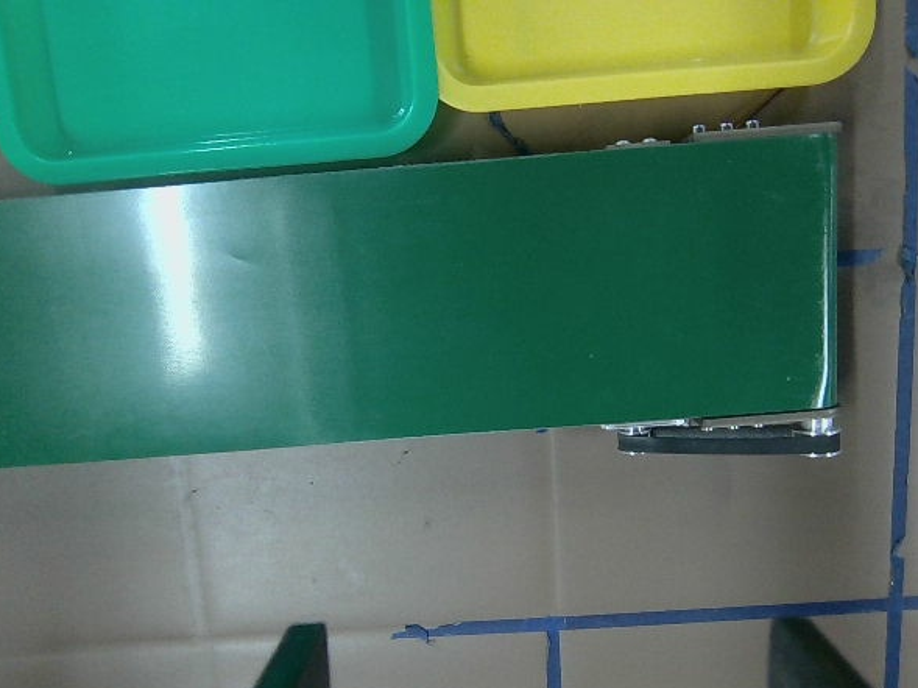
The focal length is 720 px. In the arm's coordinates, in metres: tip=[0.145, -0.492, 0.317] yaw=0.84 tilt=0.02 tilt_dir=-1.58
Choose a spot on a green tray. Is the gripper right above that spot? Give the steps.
Green tray: pixel (111, 89)
Where the gripper would land: (521, 429)
Error right in the picture: about -0.249 m
Error up in the picture: about 0.207 m
Picture right, in the arm's axes = (cos(yaw), sin(yaw)) = (cos(0.84), sin(0.84)) = (0.667, 0.745)
Picture up, in the arm's axes = (-sin(yaw), cos(yaw)) = (-0.745, 0.667)
Move = error right * picture right + error up * picture up = -0.249 * (0.667, 0.745) + 0.207 * (-0.745, 0.667) = (-0.320, -0.047) m
New position = tip + move = (0.145, -0.492) + (-0.320, -0.047) = (-0.175, -0.539) m
Distance to move = sqrt((-0.320)^2 + (-0.047)^2) = 0.323 m
Lined up (within 0.02 m)? 0.323 >= 0.02, so no
